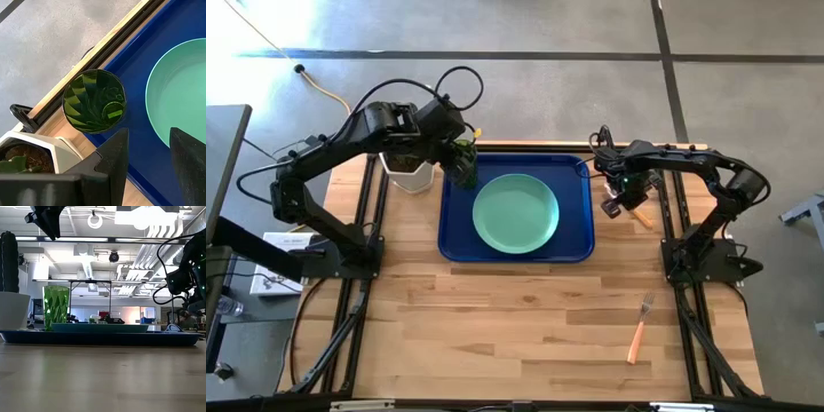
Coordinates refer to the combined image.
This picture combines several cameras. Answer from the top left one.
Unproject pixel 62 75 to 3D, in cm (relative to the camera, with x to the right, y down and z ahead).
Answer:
(-29.1, -20.1, 144.2)

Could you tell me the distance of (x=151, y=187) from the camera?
36.4 centimetres

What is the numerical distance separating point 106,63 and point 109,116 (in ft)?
0.41

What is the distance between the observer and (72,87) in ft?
0.92

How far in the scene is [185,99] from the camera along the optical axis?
1.243 feet

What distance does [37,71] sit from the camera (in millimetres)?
1503

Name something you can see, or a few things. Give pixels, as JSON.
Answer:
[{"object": "cup", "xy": [93, 102]}]

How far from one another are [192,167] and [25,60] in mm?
1644

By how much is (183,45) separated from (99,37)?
1.17 metres

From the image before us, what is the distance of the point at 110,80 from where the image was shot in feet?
0.90

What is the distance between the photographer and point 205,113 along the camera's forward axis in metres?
0.36

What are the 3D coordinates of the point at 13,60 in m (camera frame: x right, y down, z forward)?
(-0.681, -0.327, 1.573)

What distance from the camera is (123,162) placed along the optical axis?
0.264 ft

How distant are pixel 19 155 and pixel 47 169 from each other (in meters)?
0.05

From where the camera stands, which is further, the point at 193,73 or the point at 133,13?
the point at 133,13

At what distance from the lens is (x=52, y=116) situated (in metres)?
0.45

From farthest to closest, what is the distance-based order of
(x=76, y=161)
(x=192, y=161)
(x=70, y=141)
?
(x=70, y=141) → (x=76, y=161) → (x=192, y=161)

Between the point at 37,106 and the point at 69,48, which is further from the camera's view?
the point at 69,48
